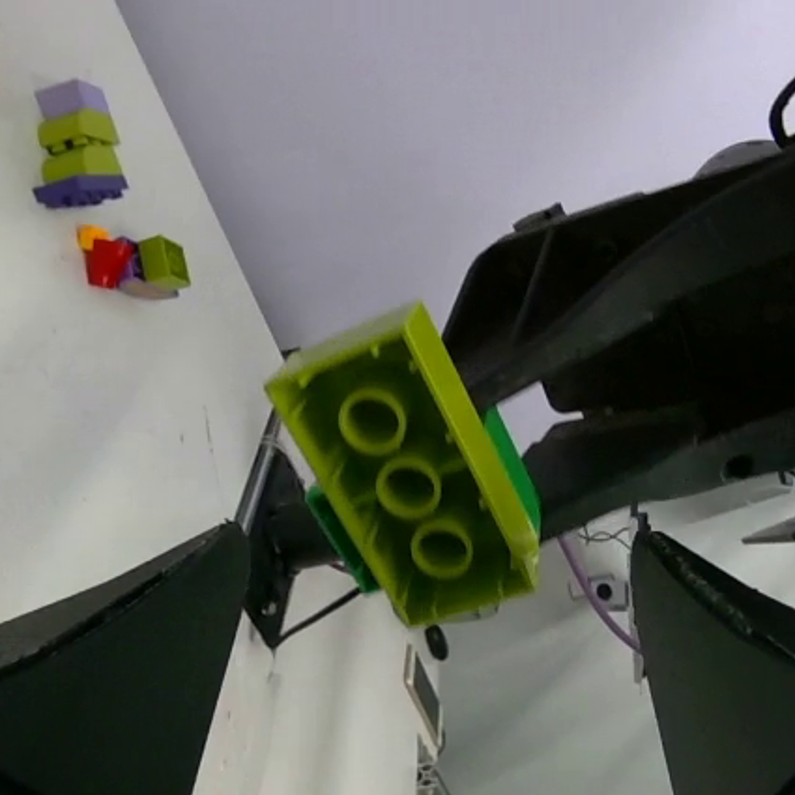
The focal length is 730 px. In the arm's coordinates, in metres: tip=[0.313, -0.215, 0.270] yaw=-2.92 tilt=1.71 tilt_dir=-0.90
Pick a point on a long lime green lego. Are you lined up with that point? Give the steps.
Long lime green lego: pixel (375, 403)
Where the gripper would land if lowered straight down: (436, 540)
Error right in the image ≈ -0.030 m
Error up in the image ≈ 0.006 m
Image right, in the arm's axes = (cos(yaw), sin(yaw)) = (cos(-2.92), sin(-2.92)) = (-0.976, -0.220)
Image up, in the arm's axes = (-sin(yaw), cos(yaw)) = (0.220, -0.976)
Move = error right × image right + error up × image up = -0.030 × (-0.976, -0.220) + 0.006 × (0.220, -0.976) = (0.031, 0.001) m
Goal = tip + move = (0.313, -0.215) + (0.031, 0.001) = (0.344, -0.214) m
Length of the move = √(0.031² + 0.001²) = 0.031 m
Lined up (within 0.02 m)? 0.031 ≥ 0.02, so no
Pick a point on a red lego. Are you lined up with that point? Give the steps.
Red lego: pixel (107, 260)
Where the gripper would land if lowered straight down: (436, 540)
Error right in the image ≈ -0.074 m
Error up in the image ≈ 0.373 m
Image right, in the arm's axes = (cos(yaw), sin(yaw)) = (cos(-2.92), sin(-2.92)) = (-0.976, -0.220)
Image up, in the arm's axes = (-sin(yaw), cos(yaw)) = (0.220, -0.976)
Move = error right × image right + error up × image up = -0.074 × (-0.976, -0.220) + 0.373 × (0.220, -0.976) = (0.154, -0.348) m
Goal = tip + move = (0.313, -0.215) + (0.154, -0.348) = (0.467, -0.563) m
Length of the move = √(0.154² + (-0.348)²) = 0.381 m
Lined up (within 0.02 m)? 0.381 ≥ 0.02, so no
